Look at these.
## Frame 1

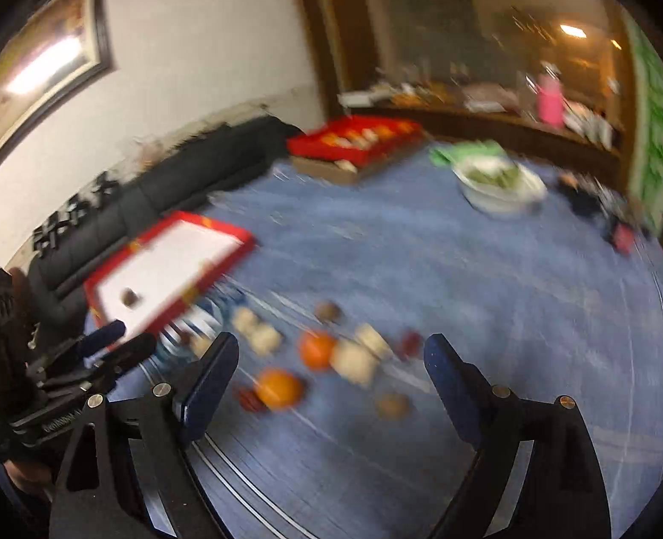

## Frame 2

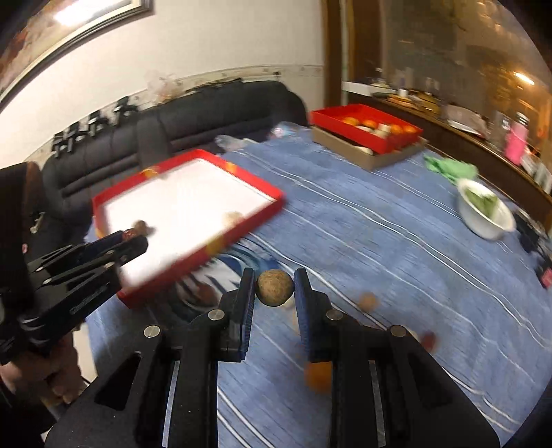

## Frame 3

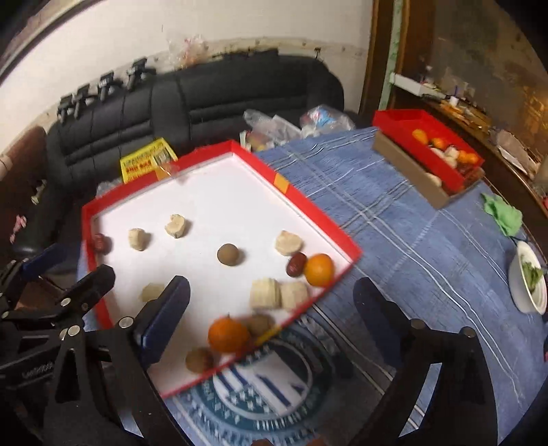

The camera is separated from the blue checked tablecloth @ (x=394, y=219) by 10.6 inches.
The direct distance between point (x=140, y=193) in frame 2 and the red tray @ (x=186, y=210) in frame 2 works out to 5.2 inches.
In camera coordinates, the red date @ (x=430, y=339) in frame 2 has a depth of 5.7 inches.
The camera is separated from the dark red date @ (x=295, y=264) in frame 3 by 8.0 inches.
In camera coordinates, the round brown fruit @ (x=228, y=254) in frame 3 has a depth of 8.1 inches.
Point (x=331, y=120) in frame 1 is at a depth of 54.0 inches.
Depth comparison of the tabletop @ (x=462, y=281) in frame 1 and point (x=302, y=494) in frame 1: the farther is the tabletop @ (x=462, y=281) in frame 1.
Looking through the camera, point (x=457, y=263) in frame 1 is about 10.7 inches away.
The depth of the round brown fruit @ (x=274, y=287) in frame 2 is 4.4 inches.
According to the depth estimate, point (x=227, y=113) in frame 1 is 49.1 inches from the camera.
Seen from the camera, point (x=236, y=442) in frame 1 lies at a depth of 6.5 inches.
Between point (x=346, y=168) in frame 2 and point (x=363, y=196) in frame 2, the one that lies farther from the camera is point (x=346, y=168) in frame 2.
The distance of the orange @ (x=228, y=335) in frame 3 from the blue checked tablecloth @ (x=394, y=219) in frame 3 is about 10.3 inches.
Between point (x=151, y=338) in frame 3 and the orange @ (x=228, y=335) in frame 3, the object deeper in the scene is the orange @ (x=228, y=335) in frame 3.
